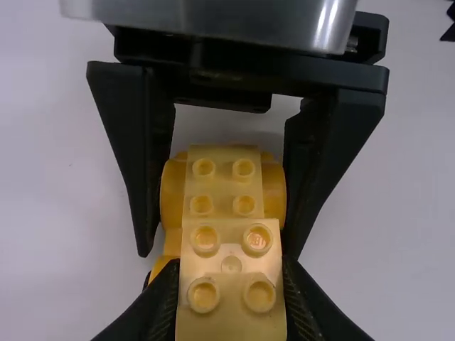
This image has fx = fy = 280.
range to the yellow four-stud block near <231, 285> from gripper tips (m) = 0.011
